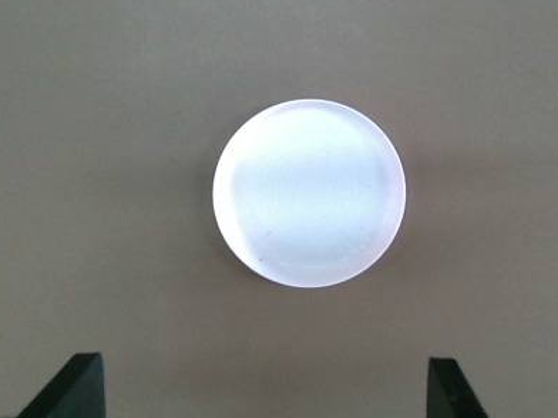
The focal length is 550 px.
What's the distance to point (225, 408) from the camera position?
approximately 23.7 inches

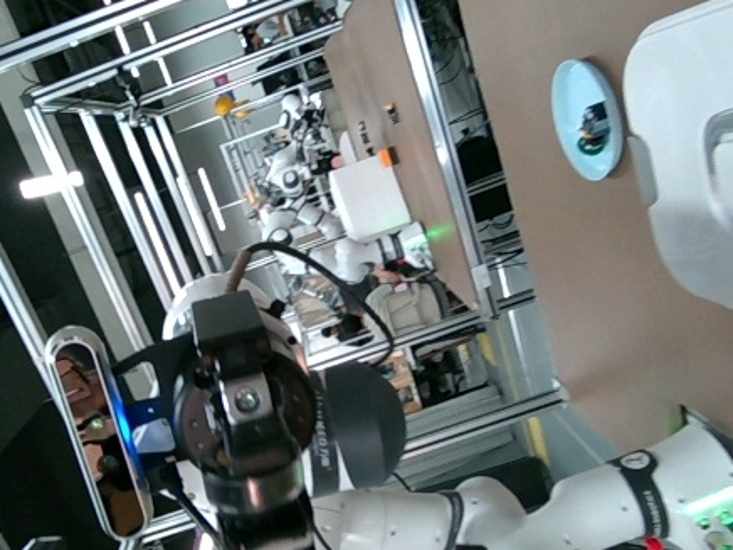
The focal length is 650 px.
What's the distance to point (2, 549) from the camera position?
approximately 41.3 inches

